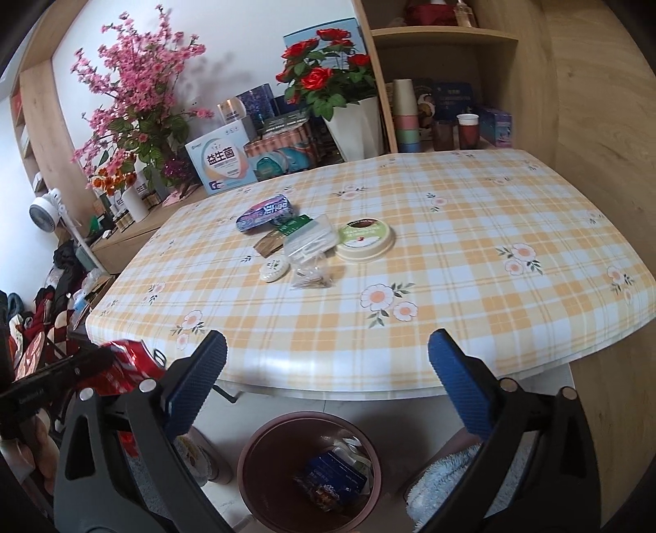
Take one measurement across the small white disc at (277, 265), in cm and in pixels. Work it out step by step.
Actual span ≈ 4.9 cm
Endpoints: (259, 278), (288, 259)
Apparent span = sqrt((288 - 259)^2 + (278 - 259)^2) = 35 px
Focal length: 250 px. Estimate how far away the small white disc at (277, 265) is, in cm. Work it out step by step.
Depth = focal length * actual span / apparent span = 250 * 4.9 / 35 = 35.0 cm
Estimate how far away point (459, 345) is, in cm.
20.8
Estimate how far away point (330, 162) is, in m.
0.748
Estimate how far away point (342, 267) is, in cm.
33.6
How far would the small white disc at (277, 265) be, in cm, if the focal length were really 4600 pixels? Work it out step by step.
Depth = focal length * actual span / apparent span = 4600 * 4.9 / 35 = 644.0 cm
